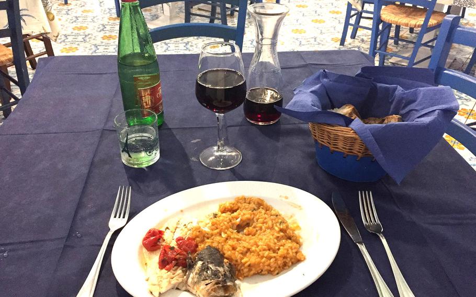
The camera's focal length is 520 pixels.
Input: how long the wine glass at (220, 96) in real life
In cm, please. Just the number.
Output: 20.2
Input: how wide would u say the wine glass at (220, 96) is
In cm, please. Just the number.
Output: 7.8
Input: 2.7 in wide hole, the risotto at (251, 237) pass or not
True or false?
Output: false
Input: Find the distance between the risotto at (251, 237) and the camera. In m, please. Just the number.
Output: 0.706
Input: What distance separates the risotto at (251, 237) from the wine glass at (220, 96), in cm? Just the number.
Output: 23.3
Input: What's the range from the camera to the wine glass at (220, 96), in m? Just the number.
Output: 0.812
